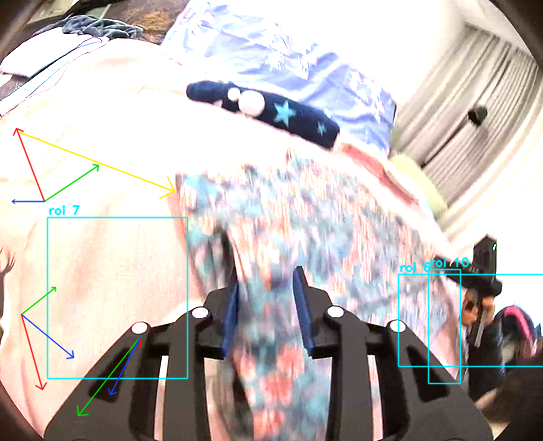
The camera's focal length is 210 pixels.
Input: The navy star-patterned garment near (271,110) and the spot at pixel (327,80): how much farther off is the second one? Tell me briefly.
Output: The spot at pixel (327,80) is farther by 50.8 cm.
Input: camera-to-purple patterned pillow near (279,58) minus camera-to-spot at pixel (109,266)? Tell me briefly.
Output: Depth difference is 70.2 cm.
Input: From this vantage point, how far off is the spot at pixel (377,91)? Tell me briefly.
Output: Roughly 105.4 cm from the viewpoint.
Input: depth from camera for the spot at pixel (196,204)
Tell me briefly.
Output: About 16.1 cm.
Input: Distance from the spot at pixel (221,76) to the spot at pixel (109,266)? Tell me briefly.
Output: That's roughly 91.2 cm.
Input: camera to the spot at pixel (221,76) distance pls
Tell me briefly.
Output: 73.6 cm from the camera.
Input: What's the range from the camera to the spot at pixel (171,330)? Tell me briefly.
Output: I'd say 6.6 cm.
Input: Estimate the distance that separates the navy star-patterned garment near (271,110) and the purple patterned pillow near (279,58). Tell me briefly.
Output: It's about 67.4 cm.
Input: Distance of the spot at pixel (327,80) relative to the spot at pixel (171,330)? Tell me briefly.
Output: It comes to 125.0 cm.
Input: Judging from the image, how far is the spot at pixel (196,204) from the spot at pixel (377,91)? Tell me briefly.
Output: My estimate is 145.2 cm.
